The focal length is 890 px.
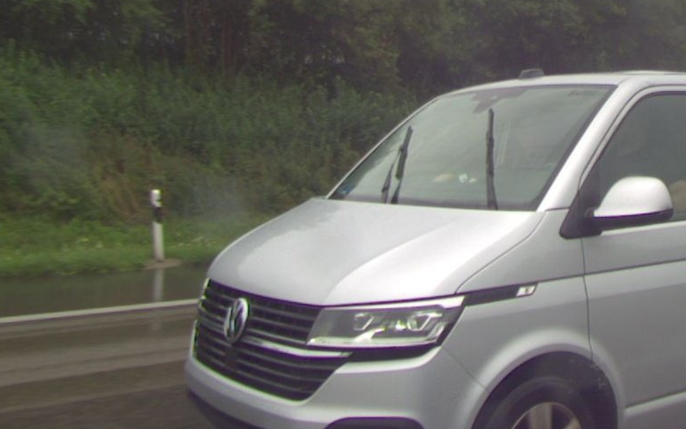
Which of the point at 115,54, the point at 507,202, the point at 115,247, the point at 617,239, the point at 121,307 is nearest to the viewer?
the point at 617,239

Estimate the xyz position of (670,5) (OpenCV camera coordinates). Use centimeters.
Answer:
(1042, -638, 2675)

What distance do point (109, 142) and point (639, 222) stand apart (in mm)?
15120

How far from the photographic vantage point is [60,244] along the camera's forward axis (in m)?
14.9

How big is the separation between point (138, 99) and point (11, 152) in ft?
12.6

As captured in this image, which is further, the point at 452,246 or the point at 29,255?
the point at 29,255

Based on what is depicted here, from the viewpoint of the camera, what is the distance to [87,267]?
13.2 metres

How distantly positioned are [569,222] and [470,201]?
1.82 feet

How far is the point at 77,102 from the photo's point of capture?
691 inches

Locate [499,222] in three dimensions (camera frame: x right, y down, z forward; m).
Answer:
(0.68, 0.03, 3.75)

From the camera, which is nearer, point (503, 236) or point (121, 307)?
point (503, 236)

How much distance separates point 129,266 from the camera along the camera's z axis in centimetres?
1359

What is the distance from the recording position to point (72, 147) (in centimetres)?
1704

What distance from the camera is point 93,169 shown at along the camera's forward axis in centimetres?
1685

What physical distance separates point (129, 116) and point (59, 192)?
3.00 metres

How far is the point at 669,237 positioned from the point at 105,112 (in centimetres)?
1585

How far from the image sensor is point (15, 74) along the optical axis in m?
17.6

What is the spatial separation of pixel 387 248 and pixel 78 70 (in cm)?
1755

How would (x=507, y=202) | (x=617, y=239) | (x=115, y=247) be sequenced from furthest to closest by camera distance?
(x=115, y=247) > (x=507, y=202) > (x=617, y=239)

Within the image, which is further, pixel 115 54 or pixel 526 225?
pixel 115 54

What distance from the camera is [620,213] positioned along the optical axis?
359 cm

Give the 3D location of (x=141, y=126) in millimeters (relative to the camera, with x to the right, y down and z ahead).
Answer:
(-3896, -1718, 18586)

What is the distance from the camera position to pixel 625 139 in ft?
12.0
